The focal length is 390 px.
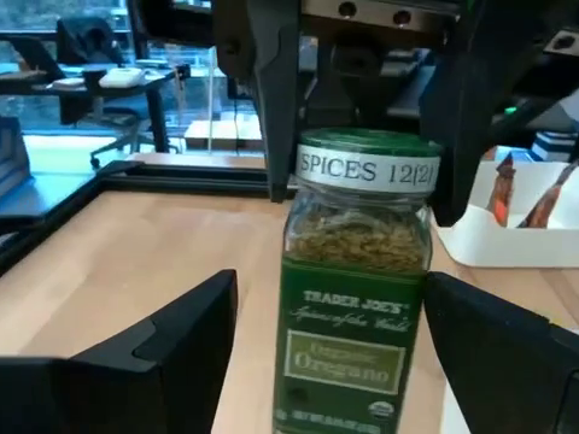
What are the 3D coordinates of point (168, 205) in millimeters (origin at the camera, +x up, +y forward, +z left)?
(17, 598, 186)

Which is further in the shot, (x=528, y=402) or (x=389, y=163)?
(x=389, y=163)

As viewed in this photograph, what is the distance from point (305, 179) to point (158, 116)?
2.280 metres

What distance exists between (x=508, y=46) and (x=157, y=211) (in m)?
0.531

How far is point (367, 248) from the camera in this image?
107 millimetres

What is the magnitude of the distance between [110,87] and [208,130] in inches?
58.02

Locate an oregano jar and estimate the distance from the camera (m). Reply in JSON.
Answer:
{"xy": [356, 283], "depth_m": 0.110}

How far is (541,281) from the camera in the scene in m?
0.441

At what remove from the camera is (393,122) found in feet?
2.845

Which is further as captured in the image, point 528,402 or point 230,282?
point 230,282

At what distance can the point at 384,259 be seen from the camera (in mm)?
107

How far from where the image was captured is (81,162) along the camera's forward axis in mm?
3060

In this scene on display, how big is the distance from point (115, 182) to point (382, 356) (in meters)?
0.620

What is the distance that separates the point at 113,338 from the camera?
6.6 cm

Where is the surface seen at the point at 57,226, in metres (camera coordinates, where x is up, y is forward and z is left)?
(-0.013, 0.534, 0.322)

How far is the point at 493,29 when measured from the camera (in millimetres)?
120

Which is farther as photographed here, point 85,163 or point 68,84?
point 85,163

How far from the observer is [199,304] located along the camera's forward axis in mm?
81
